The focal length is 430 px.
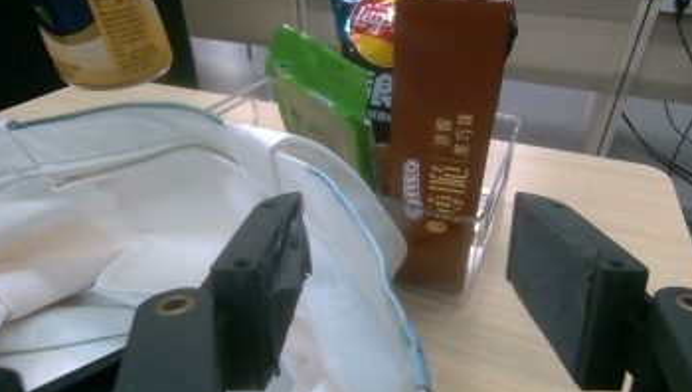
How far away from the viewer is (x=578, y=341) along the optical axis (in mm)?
75

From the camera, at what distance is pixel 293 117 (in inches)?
12.33

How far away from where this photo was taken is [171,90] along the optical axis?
63.9 centimetres

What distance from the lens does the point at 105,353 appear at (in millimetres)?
269

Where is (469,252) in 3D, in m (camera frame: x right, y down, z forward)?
(0.078, 0.036, 0.268)

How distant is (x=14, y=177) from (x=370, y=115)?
22.0cm

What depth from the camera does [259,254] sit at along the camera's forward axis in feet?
0.251

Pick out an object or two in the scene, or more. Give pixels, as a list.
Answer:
- clear tray (497, 169)

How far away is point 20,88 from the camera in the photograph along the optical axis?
1.263 m

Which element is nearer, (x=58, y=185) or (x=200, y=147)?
(x=200, y=147)

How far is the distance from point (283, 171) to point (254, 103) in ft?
0.987

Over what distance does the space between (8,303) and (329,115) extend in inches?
8.68

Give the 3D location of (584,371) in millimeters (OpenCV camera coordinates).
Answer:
(43, 31, 75)

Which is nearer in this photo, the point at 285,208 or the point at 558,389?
the point at 285,208

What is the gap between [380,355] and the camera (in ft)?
0.466

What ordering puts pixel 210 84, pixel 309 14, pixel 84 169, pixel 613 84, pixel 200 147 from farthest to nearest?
pixel 210 84
pixel 309 14
pixel 613 84
pixel 84 169
pixel 200 147

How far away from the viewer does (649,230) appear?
0.350m

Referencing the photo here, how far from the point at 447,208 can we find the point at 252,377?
0.194 metres
